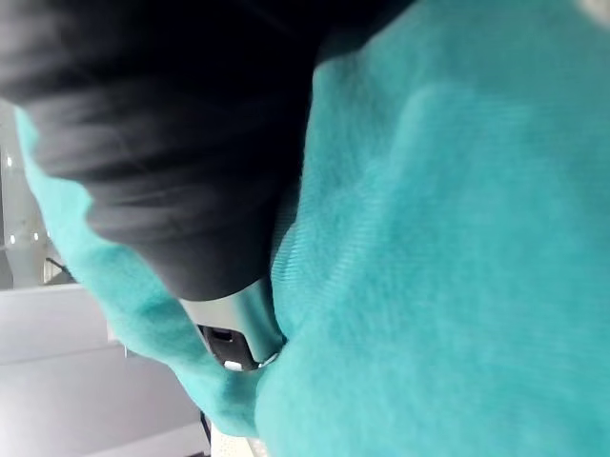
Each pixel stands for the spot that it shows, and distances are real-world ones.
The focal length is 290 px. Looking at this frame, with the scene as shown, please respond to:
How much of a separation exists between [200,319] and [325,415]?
0.126 ft

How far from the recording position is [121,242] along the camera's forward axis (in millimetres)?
61

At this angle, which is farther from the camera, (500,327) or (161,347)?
(161,347)

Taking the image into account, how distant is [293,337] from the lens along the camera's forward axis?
7.3cm

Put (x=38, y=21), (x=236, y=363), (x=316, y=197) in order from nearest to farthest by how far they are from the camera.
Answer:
(x=38, y=21) → (x=316, y=197) → (x=236, y=363)

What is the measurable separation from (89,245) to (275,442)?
76mm

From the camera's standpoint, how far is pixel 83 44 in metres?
0.039

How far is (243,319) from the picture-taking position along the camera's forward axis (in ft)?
0.242

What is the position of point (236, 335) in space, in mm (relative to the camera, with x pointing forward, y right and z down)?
(77, -16, 26)

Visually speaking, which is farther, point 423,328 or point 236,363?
point 236,363

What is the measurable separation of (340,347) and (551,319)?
0.117 ft

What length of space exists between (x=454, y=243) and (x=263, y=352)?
0.190 feet

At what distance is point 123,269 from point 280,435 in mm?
65

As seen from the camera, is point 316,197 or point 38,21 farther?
point 316,197

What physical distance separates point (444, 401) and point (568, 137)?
45mm

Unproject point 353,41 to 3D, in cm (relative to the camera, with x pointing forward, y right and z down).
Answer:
(5.2, 1.0, -3.5)

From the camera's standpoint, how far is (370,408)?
5.8 cm

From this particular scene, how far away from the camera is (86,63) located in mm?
40

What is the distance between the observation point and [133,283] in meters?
0.088

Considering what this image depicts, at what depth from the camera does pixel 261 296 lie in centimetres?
7.3

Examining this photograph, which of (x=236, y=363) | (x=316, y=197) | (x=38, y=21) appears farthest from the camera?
(x=236, y=363)

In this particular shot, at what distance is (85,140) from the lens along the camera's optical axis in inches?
1.93

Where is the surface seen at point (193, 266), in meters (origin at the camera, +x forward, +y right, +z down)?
(0.065, -0.023, 0.006)
